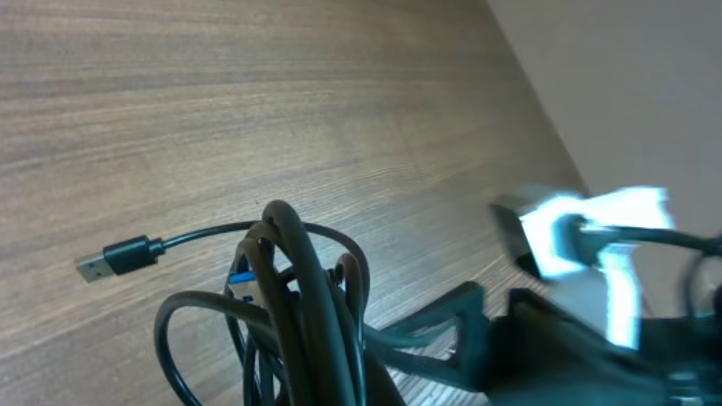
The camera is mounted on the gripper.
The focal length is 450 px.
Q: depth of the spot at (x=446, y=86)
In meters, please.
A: 0.666 m.
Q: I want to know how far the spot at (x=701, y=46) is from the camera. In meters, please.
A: 0.726 m.
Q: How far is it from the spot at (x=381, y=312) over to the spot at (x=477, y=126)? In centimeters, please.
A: 37.4 cm.
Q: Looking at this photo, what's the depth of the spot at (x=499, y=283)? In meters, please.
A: 0.559 m.
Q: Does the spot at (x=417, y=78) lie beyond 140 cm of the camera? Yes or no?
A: No.
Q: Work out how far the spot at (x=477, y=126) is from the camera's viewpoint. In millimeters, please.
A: 680 mm.
